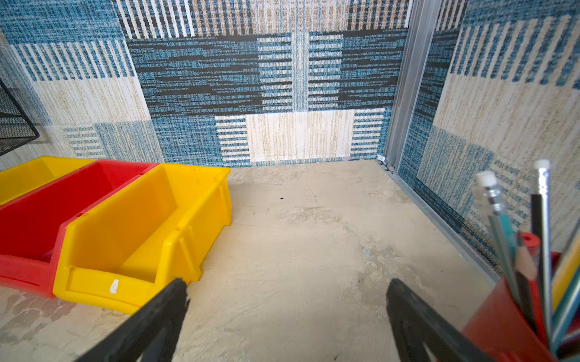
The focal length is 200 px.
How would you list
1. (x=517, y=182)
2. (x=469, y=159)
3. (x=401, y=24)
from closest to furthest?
(x=517, y=182), (x=469, y=159), (x=401, y=24)

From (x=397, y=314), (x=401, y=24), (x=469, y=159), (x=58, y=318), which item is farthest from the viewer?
(x=401, y=24)

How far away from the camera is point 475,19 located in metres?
0.30

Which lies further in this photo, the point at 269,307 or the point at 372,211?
the point at 372,211

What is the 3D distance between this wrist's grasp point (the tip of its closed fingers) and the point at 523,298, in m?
0.11

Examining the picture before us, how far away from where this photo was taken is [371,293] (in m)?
0.23

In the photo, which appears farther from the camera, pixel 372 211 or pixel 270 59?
pixel 270 59

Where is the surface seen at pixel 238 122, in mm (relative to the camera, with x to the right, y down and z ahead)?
(-112, -122, 476)

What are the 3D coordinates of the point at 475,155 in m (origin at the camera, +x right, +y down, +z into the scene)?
(0.288, -0.033, 0.311)

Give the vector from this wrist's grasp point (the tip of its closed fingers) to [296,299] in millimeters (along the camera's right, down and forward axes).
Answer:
(11, 72, 127)

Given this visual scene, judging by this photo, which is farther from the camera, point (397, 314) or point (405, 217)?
point (405, 217)

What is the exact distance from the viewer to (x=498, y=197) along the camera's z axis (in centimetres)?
9.8

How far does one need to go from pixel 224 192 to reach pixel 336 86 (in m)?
0.33

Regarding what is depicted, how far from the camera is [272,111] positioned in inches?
18.47

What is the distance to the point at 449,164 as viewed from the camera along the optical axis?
1.180 ft

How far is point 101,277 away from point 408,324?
260 millimetres

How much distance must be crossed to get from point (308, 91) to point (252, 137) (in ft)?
0.54

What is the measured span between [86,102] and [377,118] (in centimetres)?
64.6

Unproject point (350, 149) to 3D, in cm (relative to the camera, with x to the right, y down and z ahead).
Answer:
(16.2, -6.9, 51.8)

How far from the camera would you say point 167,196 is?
0.33m

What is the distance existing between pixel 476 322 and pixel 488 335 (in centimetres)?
1.9

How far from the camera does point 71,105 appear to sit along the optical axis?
1.437 feet

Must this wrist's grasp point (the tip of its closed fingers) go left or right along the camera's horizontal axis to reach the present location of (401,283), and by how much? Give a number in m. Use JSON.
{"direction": "right", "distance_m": 0.050}

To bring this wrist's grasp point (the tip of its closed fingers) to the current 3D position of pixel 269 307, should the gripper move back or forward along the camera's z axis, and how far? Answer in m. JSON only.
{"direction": "forward", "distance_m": 0.122}

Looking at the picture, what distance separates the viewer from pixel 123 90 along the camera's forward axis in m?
0.43

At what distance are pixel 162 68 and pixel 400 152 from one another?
55.7 cm

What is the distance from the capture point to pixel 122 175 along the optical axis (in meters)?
0.34
